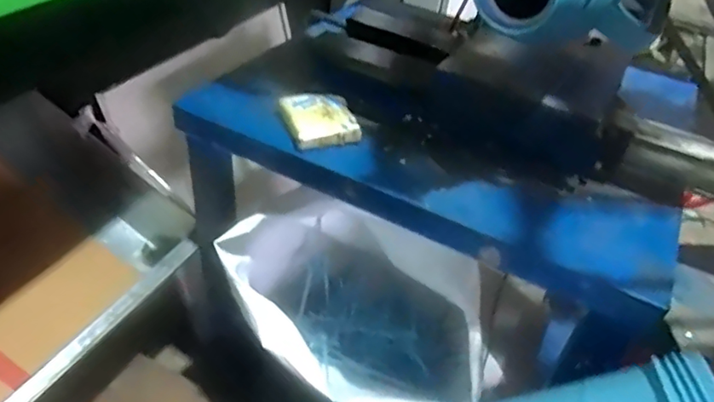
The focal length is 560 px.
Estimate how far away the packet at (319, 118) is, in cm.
73.4
